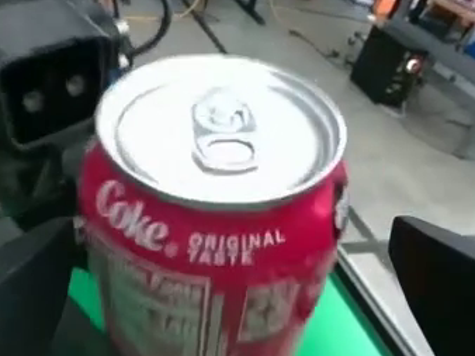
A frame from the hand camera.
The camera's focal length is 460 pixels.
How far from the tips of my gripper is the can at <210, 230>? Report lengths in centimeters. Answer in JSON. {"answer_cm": 1.5}
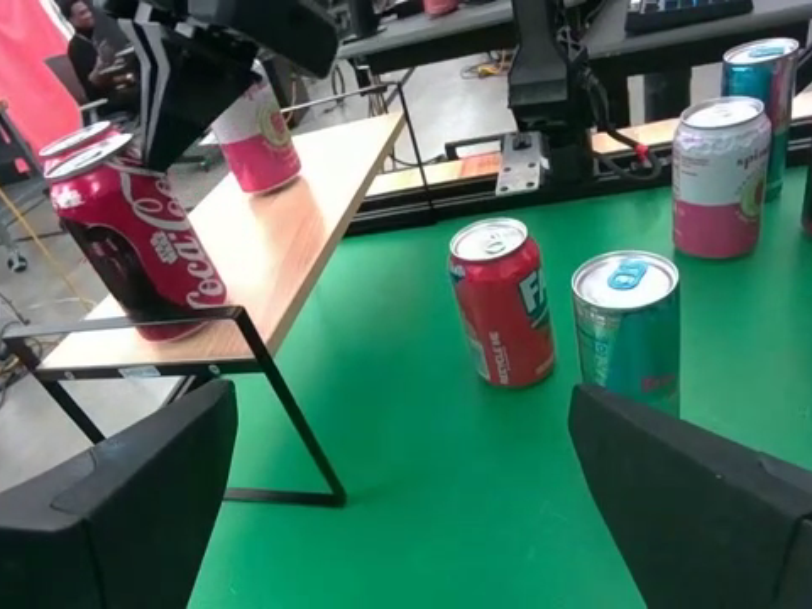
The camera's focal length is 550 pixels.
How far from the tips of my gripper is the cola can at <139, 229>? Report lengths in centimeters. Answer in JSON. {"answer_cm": 24.5}
